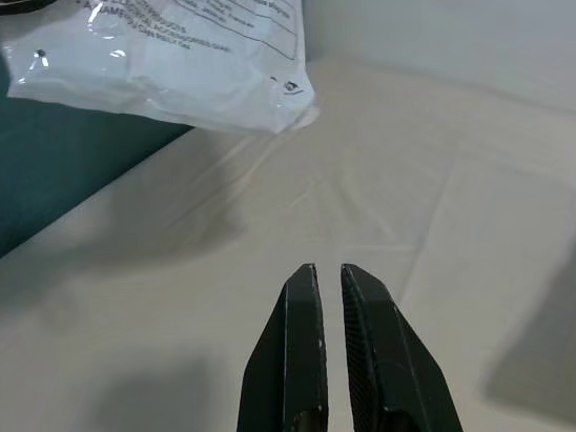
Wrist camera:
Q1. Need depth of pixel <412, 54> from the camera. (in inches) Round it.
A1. About 32 inches from the camera.

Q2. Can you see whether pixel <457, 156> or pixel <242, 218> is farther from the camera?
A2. I'd go with pixel <457, 156>.

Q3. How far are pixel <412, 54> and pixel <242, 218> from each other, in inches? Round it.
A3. It's about 21 inches.

